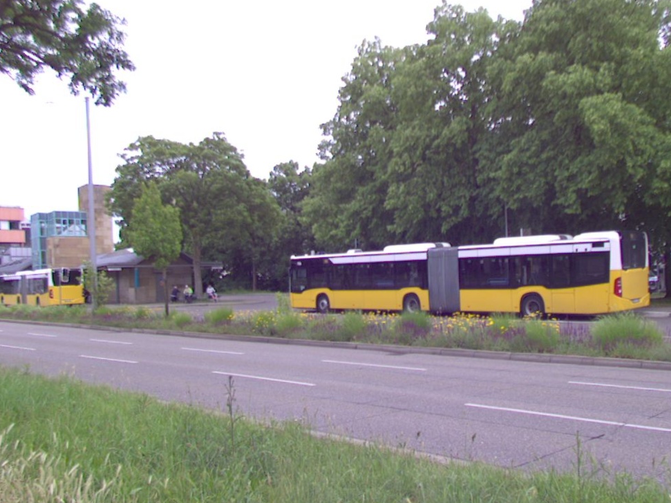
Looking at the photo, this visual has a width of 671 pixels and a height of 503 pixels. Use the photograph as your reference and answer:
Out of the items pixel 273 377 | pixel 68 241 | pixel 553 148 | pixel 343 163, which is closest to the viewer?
pixel 273 377

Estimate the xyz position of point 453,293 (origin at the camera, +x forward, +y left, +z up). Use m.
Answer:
(27.88, -4.83, -1.67)

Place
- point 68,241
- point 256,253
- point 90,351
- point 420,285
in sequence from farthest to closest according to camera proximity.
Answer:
point 256,253, point 68,241, point 420,285, point 90,351

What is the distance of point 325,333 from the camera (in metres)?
20.2

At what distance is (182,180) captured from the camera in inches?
1948

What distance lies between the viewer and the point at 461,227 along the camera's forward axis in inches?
1350

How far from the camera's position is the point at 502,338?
1662cm

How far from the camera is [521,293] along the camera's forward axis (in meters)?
25.5

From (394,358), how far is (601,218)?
54.0ft

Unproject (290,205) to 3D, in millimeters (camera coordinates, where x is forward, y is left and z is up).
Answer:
(78125, 4953, 4985)

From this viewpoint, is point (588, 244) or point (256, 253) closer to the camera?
point (588, 244)

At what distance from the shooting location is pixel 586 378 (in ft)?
38.5

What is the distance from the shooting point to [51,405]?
792 centimetres

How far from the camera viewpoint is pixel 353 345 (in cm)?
1899

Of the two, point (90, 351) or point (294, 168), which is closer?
point (90, 351)

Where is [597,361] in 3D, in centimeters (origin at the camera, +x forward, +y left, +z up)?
(1387, -539, -220)

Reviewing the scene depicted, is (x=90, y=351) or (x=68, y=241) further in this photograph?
(x=68, y=241)

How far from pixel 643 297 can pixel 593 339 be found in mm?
10785

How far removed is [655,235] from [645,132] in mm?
6299

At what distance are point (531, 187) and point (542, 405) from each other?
19909mm

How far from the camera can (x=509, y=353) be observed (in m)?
15.5

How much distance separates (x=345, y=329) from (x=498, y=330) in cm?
463

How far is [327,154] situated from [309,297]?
8715 millimetres
